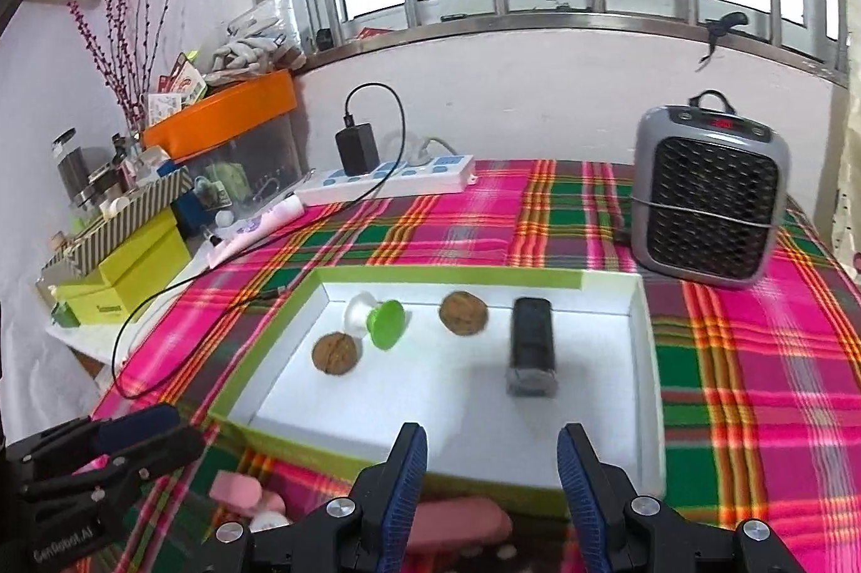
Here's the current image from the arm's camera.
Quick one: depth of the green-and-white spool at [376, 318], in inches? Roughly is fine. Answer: 9 in.
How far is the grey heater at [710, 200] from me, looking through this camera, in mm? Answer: 218 mm.
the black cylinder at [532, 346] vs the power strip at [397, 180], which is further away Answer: The power strip.
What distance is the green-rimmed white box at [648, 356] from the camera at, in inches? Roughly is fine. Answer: 7 in.
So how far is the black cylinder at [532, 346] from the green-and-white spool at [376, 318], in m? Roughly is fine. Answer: 0.10 m.
